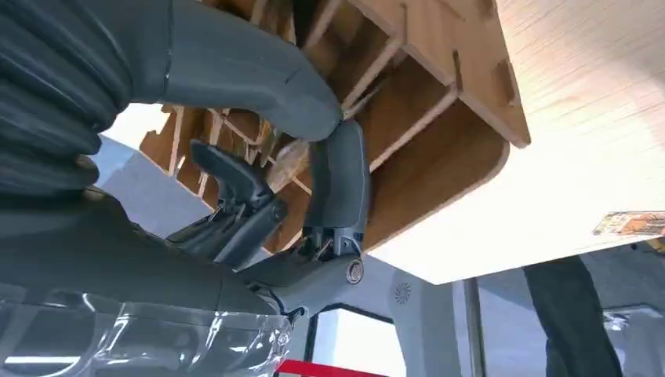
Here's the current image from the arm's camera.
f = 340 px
I need to know which of pixel [543, 22] and pixel [291, 232] is farther from the camera. Answer: As for pixel [543, 22] and pixel [291, 232], the farther away is pixel [291, 232].
State how much farther from the camera pixel [575, 223] is than pixel [649, 81]. Answer: Taking pixel [649, 81] as the reference, pixel [575, 223] is farther away by 16.3 centimetres.
Compute the depth of pixel [619, 72] in camera coordinates. Answer: Looking through the camera, pixel [619, 72] is about 22.4 centimetres away.
Compare pixel [642, 101] with pixel [422, 318]: which one is closer to the camera? Answer: Between pixel [422, 318] and pixel [642, 101], the nearer to the camera turns out to be pixel [642, 101].
